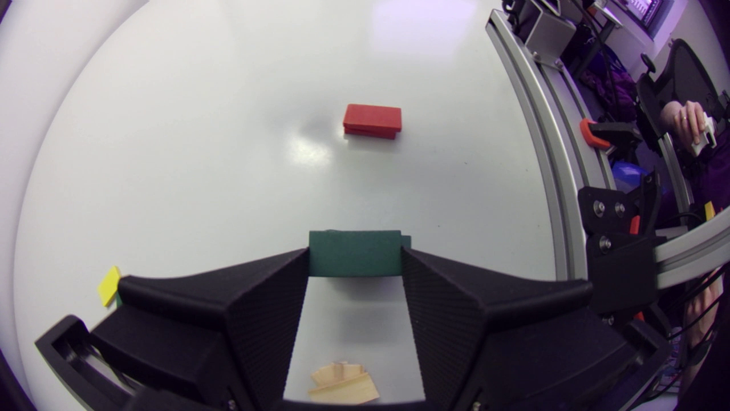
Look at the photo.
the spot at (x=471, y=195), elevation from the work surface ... 0.0cm
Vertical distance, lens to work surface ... 17.5cm
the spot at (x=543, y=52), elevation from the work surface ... 4.5cm
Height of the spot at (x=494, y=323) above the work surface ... 12.1cm
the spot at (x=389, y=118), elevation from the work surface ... 1.7cm
